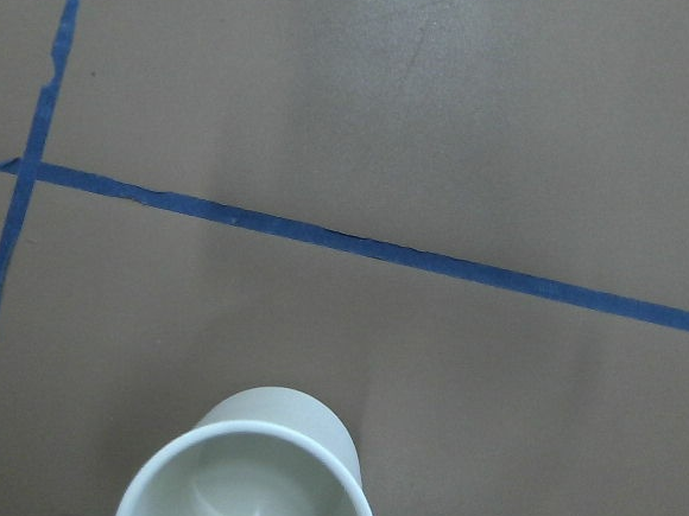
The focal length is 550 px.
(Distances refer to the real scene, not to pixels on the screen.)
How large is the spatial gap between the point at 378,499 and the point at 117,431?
0.138 meters

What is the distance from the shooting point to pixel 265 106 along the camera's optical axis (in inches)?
11.32

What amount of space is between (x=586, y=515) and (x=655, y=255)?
5.43 inches

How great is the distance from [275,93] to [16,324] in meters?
0.181

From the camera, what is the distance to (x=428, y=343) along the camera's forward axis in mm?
285

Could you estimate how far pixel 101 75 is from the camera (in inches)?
11.27

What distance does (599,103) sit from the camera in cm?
29.0

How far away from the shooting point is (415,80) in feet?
0.949

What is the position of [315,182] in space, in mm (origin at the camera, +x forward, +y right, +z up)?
(287, -15, 40)

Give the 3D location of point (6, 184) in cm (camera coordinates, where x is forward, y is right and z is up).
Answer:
(28.4, -17.7, 3.9)

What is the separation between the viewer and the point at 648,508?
0.935ft

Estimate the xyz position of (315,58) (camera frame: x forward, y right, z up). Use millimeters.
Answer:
(289, -15, 106)

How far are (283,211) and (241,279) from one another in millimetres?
41

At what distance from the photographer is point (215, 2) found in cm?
28.8

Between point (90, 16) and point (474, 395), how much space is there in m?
0.284

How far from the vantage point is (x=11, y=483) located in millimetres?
280

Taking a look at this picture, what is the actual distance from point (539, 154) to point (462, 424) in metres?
0.146

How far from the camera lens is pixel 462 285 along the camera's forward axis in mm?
286
